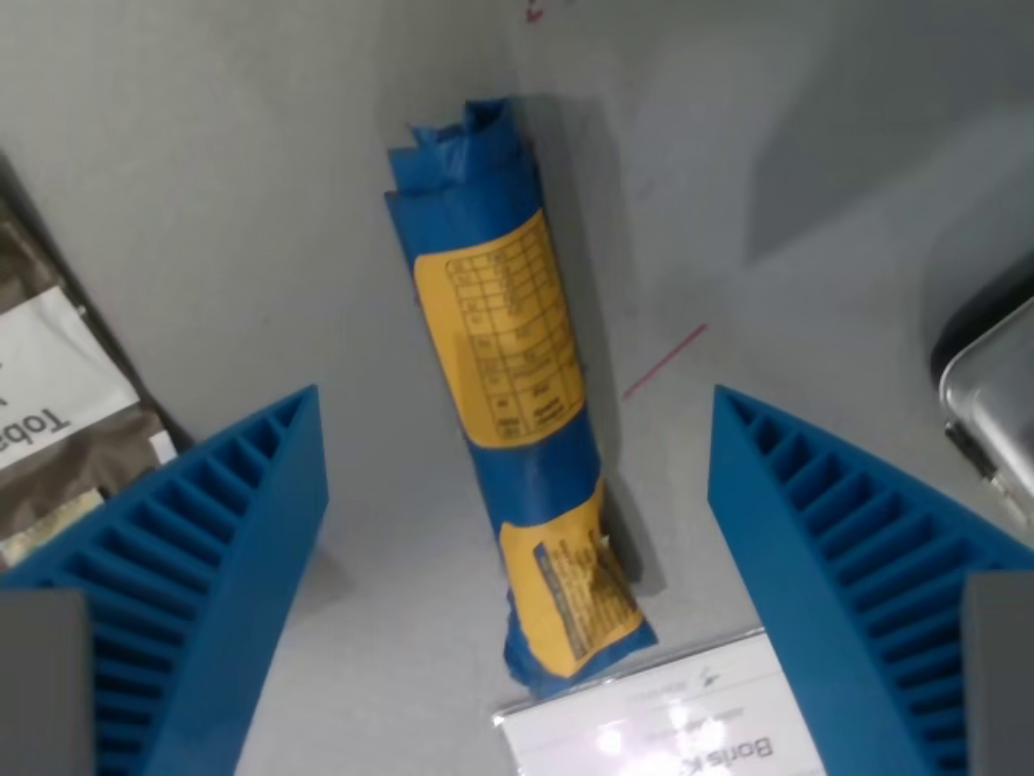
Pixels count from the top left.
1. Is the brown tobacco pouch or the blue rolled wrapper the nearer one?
The blue rolled wrapper
